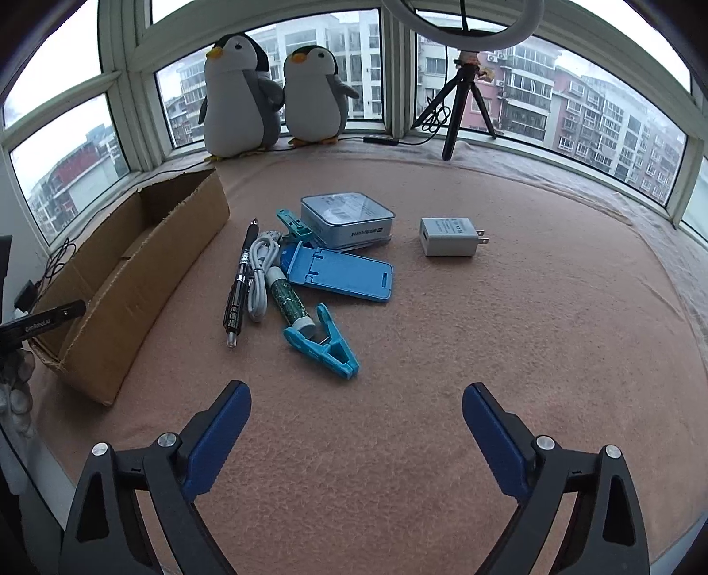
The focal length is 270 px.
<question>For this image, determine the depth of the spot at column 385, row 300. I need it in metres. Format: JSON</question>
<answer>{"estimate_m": 0.200}</answer>
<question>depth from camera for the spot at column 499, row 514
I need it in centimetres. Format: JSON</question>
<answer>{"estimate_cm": 10.1}</answer>
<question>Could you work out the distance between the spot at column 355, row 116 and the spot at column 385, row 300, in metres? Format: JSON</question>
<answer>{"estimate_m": 0.530}</answer>
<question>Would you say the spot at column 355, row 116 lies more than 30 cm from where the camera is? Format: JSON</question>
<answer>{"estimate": true}</answer>
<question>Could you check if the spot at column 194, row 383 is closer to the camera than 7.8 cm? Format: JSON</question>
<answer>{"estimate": false}</answer>
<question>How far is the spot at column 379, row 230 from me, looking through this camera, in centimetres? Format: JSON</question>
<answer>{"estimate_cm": 23.0}</answer>
